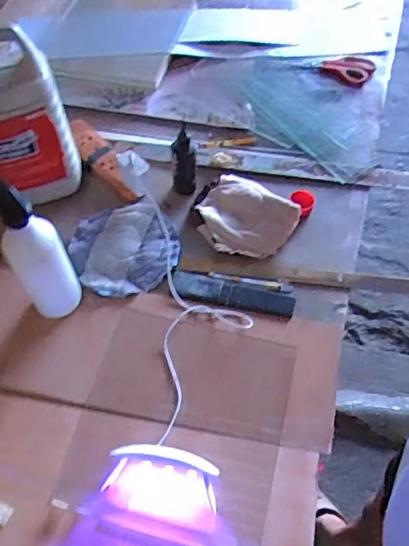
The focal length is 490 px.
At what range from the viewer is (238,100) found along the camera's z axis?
3.122 feet

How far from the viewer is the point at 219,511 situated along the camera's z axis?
1.850ft

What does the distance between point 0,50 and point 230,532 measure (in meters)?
0.679

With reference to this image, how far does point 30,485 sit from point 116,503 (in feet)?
0.362

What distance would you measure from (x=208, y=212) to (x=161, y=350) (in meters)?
0.242

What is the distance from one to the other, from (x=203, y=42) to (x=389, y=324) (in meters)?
1.030

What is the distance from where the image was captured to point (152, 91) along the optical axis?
0.980 meters

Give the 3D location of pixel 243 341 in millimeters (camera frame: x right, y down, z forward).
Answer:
(54, 97, 684)

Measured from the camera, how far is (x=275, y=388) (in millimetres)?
649

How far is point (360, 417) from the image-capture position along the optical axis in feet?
4.439

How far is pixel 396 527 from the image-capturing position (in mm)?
495

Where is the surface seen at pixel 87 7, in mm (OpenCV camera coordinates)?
(-243, -542, 1062)

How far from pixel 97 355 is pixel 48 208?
296 mm

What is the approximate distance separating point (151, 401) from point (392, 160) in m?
1.662

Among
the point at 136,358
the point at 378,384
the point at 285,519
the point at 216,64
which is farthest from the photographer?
the point at 378,384

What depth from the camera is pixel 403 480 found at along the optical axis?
0.506m

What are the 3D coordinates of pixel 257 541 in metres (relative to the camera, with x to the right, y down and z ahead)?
(0.061, 0.311, 0.547)

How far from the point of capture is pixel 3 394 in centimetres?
64.6

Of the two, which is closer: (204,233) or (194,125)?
(204,233)

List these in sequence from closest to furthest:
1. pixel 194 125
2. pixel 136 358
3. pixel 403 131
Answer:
1. pixel 136 358
2. pixel 194 125
3. pixel 403 131

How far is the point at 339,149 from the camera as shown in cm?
87.8

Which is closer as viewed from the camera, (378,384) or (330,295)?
(330,295)

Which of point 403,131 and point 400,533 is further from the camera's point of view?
point 403,131
